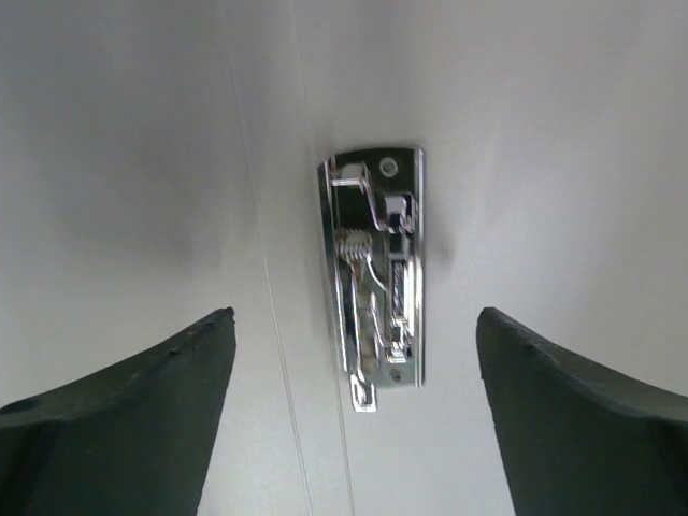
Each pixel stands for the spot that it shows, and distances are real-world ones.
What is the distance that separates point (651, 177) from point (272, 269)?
0.14 m

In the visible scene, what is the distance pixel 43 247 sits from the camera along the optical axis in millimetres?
164

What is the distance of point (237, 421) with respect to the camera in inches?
7.97

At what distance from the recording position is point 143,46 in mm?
135

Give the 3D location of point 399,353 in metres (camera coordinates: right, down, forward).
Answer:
(0.023, 0.039, 0.187)

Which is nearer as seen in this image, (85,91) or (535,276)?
(85,91)

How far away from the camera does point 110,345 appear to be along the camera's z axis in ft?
0.60

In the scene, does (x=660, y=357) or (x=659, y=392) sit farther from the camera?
(x=660, y=357)

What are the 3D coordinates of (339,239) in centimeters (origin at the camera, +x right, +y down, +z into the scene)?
(-0.2, -0.7, 16.4)

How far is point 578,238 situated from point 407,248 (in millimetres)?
63

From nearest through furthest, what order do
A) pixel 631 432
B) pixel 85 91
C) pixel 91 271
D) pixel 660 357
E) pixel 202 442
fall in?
pixel 631 432 < pixel 202 442 < pixel 85 91 < pixel 91 271 < pixel 660 357

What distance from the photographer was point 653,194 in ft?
0.52

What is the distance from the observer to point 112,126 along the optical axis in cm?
14.6

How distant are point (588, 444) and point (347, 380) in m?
0.12

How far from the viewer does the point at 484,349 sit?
139 millimetres

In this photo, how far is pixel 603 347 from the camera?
0.19m

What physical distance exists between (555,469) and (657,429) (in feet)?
0.12

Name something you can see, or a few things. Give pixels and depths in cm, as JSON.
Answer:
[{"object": "clip", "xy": [378, 280], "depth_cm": 17.2}]
